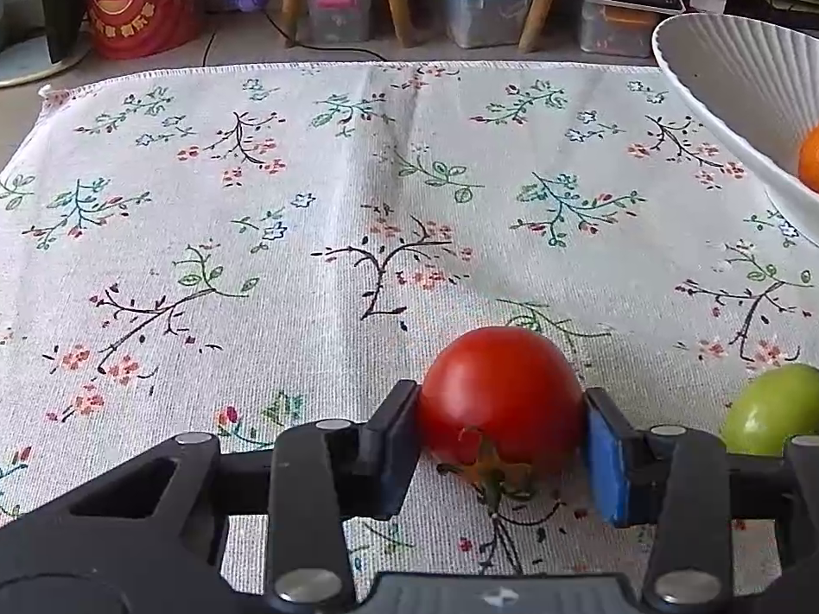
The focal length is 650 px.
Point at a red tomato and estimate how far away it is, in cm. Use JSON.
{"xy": [502, 386], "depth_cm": 13.2}
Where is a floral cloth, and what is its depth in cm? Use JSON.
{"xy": [233, 254], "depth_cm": 20.7}
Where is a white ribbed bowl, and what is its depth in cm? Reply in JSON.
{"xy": [761, 82], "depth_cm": 28.4}
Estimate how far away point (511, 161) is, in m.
0.262
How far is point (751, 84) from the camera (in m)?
0.279
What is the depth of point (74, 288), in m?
0.188
